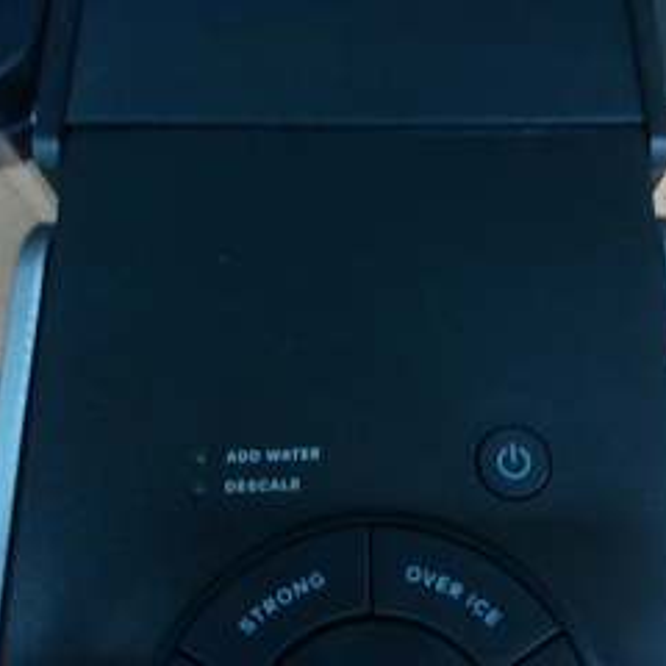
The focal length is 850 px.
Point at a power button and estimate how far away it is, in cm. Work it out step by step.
Pixel: (511, 453)
Edges: (478, 463), (548, 463)
Size in pixels = 548 - 478 = 70 px
Real size ≈ 1.1 cm
Distance from the camera = focal length · real size / size in pixels = 850 · 1.1 / 70 = 13.4 cm
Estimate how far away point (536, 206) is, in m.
0.15
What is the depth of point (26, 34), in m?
0.17
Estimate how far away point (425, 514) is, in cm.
13.4
